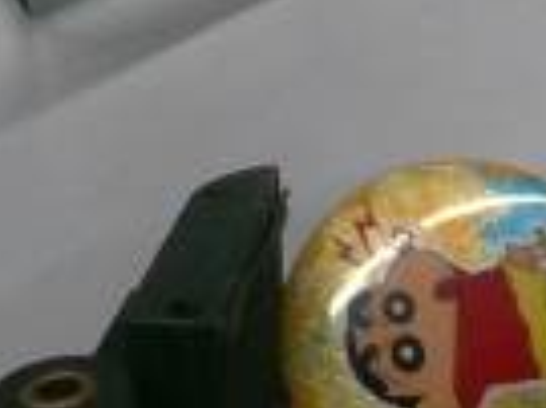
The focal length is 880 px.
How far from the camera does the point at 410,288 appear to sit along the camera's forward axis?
3.44 inches

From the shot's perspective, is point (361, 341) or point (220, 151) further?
point (220, 151)

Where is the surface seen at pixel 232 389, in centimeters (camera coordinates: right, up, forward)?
(-0.3, -1.5, 7.3)

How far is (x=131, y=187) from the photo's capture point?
144 mm

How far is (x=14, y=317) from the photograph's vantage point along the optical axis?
13.4 cm

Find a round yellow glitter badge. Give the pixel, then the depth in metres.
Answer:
(459, 345), 0.085 metres

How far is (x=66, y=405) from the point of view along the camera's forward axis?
6.7 centimetres

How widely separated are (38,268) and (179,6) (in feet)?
0.182

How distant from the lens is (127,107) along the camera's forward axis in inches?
5.99

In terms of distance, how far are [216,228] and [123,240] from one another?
0.056 m

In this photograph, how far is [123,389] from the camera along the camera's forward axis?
2.68 inches

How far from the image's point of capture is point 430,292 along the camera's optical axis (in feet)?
0.286

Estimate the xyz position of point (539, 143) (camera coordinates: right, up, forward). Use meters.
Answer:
(0.044, 0.010, 0.141)

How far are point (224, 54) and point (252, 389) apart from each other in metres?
0.089

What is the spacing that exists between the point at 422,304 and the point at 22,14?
10.9 centimetres

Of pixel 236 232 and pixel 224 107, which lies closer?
pixel 236 232

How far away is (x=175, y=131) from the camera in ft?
0.488
